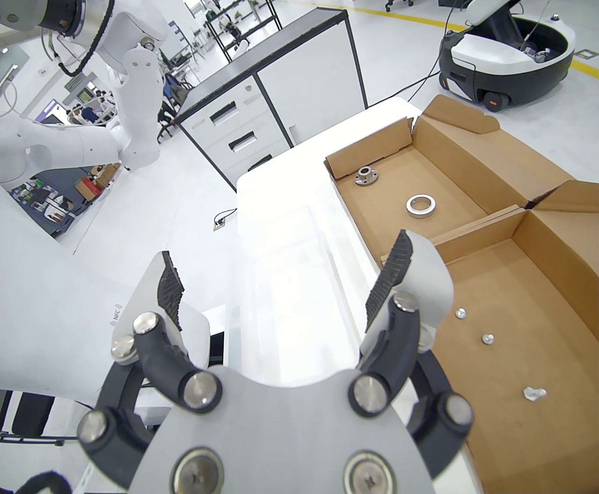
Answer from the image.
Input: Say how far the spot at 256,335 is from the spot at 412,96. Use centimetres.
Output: Roughly 216.8 cm
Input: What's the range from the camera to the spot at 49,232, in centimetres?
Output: Roughly 342.5 cm
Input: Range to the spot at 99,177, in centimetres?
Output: Roughly 389.8 cm
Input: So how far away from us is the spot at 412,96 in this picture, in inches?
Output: Roughly 68.7 in
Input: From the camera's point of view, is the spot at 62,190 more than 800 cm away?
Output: Nope
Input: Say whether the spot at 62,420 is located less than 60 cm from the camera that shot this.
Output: Nope
